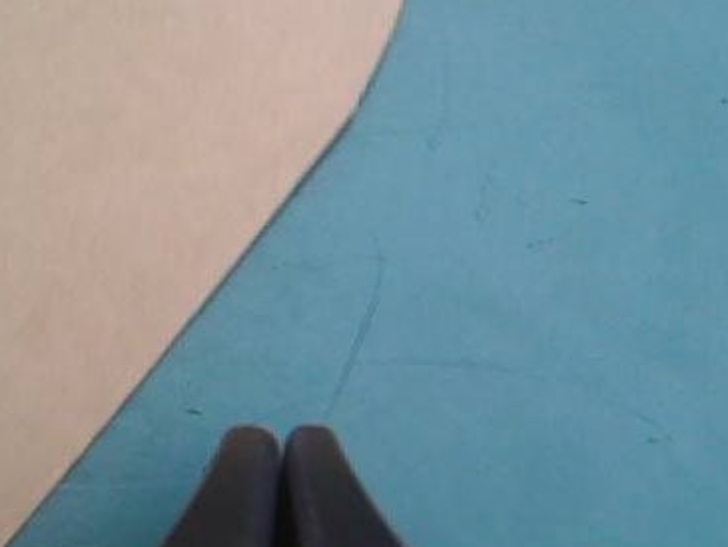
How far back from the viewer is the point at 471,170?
269 millimetres

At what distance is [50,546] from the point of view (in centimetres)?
22.8

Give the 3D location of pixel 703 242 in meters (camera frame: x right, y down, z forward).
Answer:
(0.090, -0.009, 0.275)

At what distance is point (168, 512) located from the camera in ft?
0.770

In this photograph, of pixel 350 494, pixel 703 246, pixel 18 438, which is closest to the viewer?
pixel 350 494

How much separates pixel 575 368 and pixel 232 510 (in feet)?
0.583

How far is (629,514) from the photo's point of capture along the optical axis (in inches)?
10.01

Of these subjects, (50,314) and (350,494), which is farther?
(50,314)

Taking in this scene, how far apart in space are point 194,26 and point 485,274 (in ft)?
0.338

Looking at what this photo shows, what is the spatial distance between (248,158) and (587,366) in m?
0.103

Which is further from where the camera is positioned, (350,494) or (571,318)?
(571,318)

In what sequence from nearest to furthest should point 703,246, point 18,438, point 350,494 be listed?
point 350,494 → point 18,438 → point 703,246

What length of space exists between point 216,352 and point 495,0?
0.418 ft

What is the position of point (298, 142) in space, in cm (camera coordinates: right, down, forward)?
(-1.8, -3.5, 26.2)

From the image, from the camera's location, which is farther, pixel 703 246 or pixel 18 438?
pixel 703 246

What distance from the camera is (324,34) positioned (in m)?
0.271

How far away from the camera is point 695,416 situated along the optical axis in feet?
0.864

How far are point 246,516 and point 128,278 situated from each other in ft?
0.524

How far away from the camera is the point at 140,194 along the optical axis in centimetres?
25.1

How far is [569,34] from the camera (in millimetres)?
283

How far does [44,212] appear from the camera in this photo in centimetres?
24.6

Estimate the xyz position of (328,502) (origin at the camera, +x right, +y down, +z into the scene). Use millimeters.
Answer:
(-4, 23, 99)

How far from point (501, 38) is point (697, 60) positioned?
0.056m
